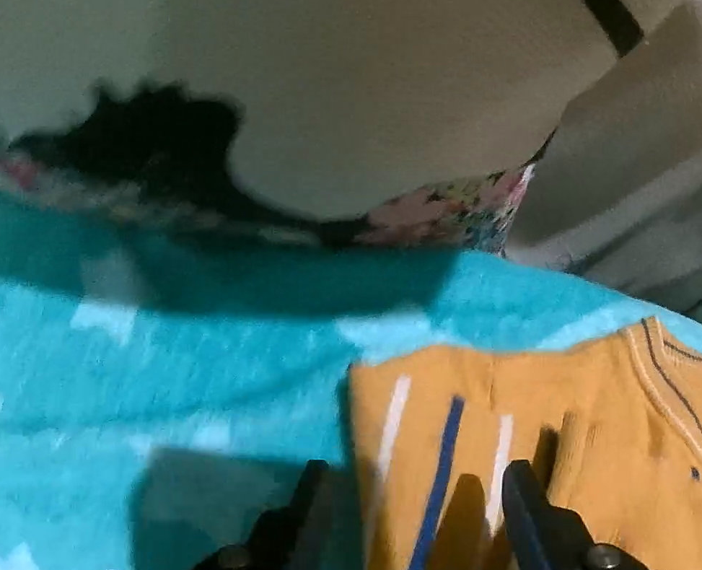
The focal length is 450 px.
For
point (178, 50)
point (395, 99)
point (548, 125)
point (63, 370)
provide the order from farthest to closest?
point (63, 370), point (548, 125), point (395, 99), point (178, 50)

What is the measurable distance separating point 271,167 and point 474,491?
4.91 inches

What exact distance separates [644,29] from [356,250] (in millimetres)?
155

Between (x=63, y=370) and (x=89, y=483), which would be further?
(x=63, y=370)

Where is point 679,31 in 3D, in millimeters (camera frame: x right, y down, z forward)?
(136, -122, 133)

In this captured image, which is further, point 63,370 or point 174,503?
point 63,370

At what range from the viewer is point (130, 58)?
0.089 metres

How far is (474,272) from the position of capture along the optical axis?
0.711 ft

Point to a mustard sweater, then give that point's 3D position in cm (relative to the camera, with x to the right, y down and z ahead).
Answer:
(641, 485), at (11.5, 7.8, 13.6)

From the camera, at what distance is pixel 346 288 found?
0.207 m

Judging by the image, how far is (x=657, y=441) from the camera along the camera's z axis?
160mm

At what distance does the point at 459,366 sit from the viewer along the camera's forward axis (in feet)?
0.511

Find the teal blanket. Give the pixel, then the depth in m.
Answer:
[64,413], 0.166 m

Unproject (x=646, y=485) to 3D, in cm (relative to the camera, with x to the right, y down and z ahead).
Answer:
(11.7, 7.8, 13.5)

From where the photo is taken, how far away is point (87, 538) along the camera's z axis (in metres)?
0.138

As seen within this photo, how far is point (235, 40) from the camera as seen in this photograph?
0.087 metres

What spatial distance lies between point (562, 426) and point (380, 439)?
69mm

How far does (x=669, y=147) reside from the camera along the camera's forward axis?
18.8 cm

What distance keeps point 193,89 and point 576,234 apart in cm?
25.4
